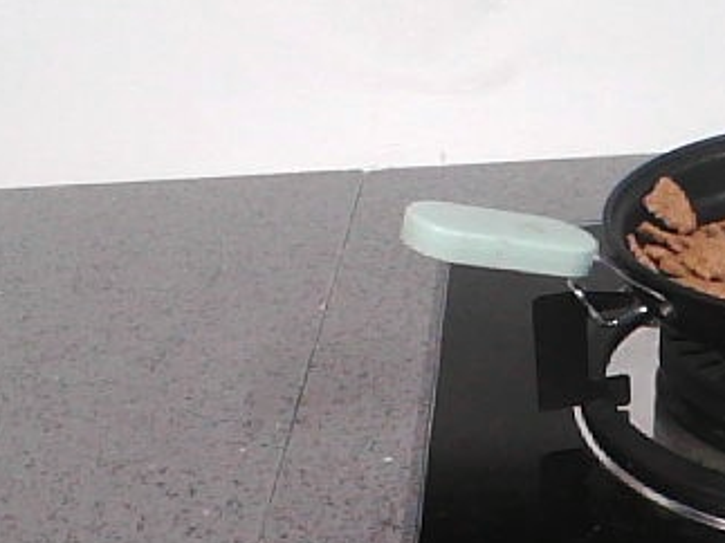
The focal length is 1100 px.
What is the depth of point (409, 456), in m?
0.440
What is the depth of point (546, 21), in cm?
63.5
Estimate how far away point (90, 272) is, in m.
0.604
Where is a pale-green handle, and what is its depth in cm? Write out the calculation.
Position in the image: (454, 234)
Opposite edges: (402, 226), (595, 253)
Size in the image = sqrt((595 - 402)^2 + (253 - 226)^2) = 195 px
True size ≈ 6.3 cm
Depth = focal length * true size / size in the image = 1100 * 6.3 / 195 = 35.5 cm
